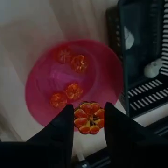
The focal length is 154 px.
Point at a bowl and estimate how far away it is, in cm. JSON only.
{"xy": [44, 79], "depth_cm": 20.0}
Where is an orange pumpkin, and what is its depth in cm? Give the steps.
Position in the image: (89, 116)
Edges: (88, 102), (88, 133)
Apparent size = 133 − 102 = 31 px
Real size ≈ 2.1 cm
Depth = focal length × real size ÷ apparent size = 154 × 2.1 ÷ 31 = 10.4 cm
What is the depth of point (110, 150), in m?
0.087
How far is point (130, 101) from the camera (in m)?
0.234
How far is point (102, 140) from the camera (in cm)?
29.1
